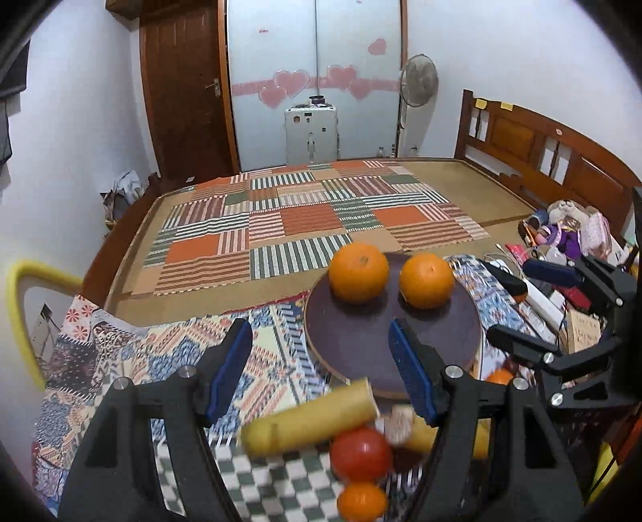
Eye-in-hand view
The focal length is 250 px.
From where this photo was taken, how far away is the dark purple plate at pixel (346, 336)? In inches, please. 9.7 inches
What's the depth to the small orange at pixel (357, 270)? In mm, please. 254 millimetres
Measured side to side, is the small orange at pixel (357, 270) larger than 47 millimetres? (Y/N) Y
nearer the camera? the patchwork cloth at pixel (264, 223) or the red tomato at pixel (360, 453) The red tomato
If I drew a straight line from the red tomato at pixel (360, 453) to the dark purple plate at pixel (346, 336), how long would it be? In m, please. 0.129 metres
